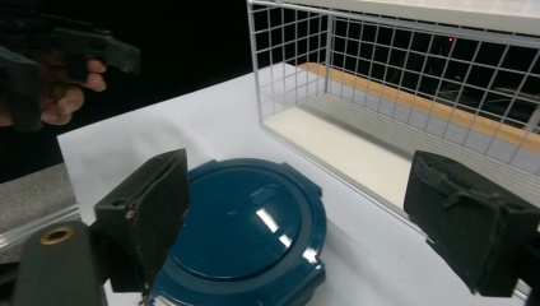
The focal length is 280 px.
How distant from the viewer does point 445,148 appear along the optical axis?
0.361m

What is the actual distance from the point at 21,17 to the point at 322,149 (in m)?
0.338

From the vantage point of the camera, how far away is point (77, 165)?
39.6 cm

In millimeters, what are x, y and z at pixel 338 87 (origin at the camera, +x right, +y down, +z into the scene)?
(133, -126, 536)

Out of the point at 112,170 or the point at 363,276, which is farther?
the point at 112,170

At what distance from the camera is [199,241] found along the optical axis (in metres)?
0.199

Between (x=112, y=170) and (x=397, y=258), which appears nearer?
(x=397, y=258)

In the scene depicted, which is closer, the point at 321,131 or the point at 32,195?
the point at 321,131

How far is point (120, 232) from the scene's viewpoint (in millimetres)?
61

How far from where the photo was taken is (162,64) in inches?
38.23

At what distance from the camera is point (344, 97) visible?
498 mm

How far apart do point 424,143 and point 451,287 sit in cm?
19.7

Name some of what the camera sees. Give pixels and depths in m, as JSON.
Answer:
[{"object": "lid", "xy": [248, 235], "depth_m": 0.201}]

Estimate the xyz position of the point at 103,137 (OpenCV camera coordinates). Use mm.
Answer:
(-273, -26, 453)

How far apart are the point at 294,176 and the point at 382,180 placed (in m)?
0.128

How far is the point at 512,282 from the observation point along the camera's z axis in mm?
64

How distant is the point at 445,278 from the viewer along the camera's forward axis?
0.238 metres

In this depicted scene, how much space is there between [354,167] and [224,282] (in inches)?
8.75
